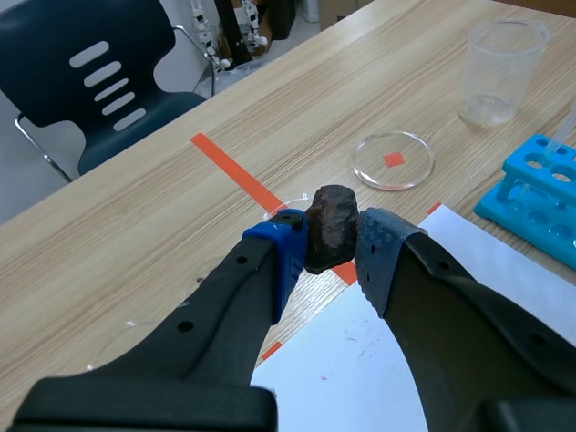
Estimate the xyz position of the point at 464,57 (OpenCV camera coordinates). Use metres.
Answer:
(0.252, -0.227, 0.509)

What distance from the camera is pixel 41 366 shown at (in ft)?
1.106

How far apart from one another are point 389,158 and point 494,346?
36.4 centimetres

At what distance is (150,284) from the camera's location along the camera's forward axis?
37.1 centimetres

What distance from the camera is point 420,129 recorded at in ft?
1.431

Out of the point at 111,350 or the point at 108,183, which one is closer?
the point at 111,350

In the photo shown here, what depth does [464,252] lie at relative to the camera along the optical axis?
1.083 feet

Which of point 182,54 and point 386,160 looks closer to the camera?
point 386,160

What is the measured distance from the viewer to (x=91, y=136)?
977 mm

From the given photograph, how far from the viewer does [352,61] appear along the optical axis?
0.550m

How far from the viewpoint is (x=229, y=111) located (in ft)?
1.724

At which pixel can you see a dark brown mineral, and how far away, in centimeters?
(332, 213), 13.1 centimeters

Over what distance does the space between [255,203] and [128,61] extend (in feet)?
2.463

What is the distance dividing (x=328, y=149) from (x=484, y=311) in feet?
1.249

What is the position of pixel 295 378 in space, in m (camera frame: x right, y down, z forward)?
(0.006, 0.133, 0.290)

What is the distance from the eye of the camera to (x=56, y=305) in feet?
1.235

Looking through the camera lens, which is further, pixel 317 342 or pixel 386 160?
pixel 386 160

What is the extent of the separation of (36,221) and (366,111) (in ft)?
1.479
